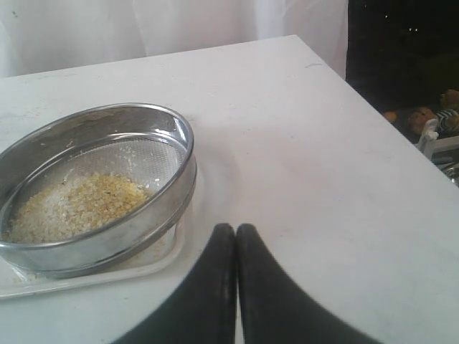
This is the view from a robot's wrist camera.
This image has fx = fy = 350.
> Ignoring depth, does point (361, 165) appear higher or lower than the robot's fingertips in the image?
higher
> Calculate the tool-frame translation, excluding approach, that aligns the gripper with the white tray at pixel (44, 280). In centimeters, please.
15.4 left / 12.6 down
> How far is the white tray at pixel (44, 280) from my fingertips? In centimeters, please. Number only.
24.5
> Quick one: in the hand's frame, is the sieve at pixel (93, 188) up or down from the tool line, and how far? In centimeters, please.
8.4 down
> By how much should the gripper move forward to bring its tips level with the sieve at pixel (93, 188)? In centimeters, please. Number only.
23.3
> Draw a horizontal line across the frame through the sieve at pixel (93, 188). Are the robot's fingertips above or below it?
below
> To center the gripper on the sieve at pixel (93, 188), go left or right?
left
